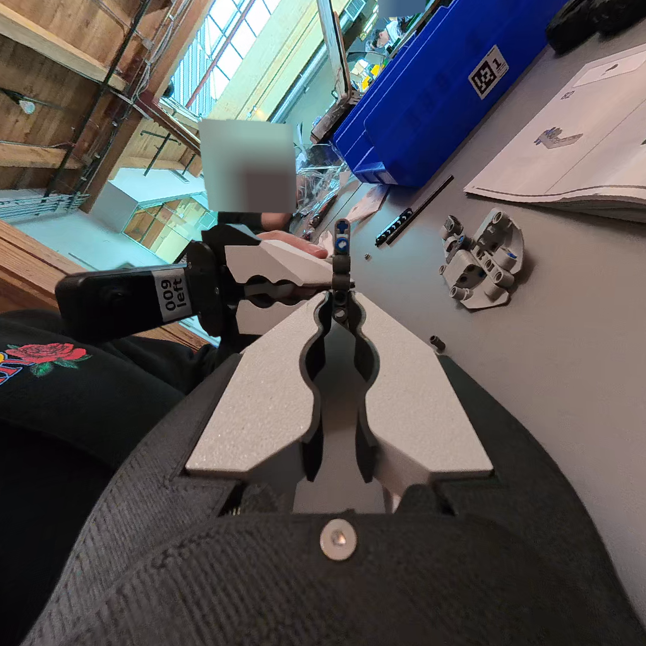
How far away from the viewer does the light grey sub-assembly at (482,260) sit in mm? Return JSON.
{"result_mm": 188}
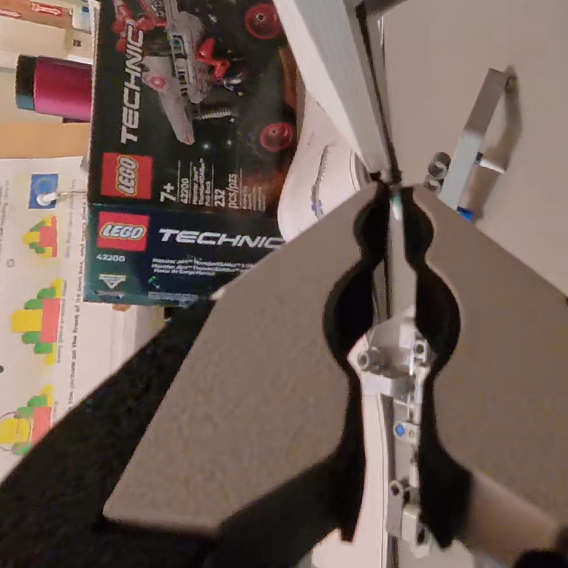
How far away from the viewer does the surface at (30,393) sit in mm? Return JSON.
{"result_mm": 523}
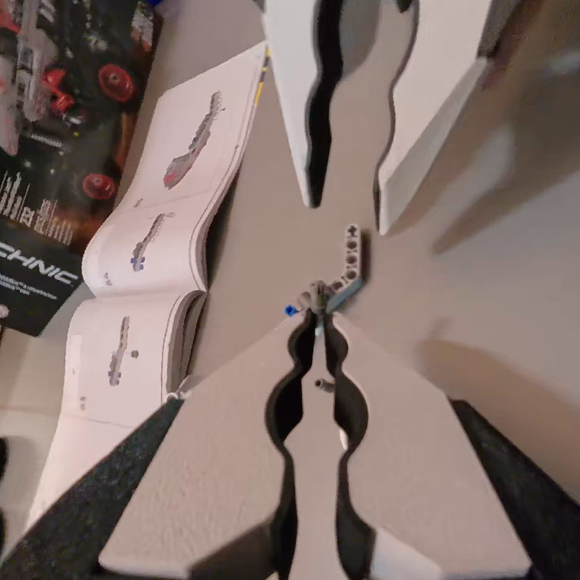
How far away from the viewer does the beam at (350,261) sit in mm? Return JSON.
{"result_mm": 218}
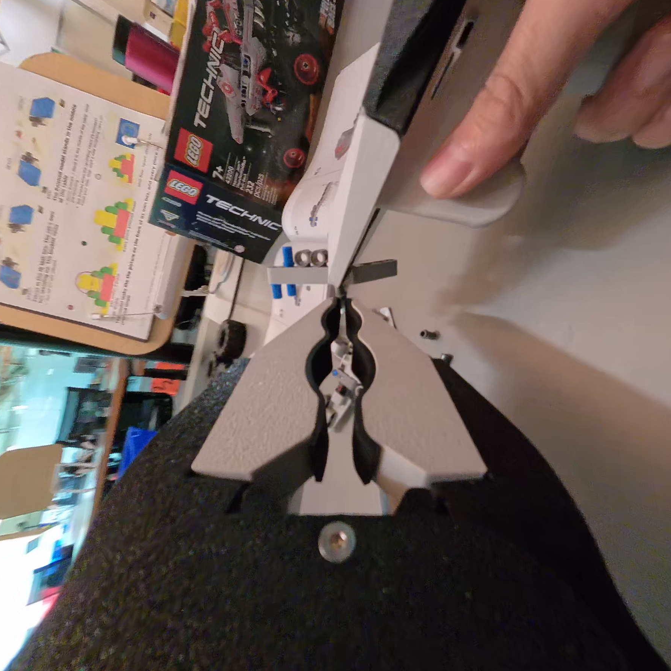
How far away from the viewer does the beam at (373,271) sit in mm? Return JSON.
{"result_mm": 142}
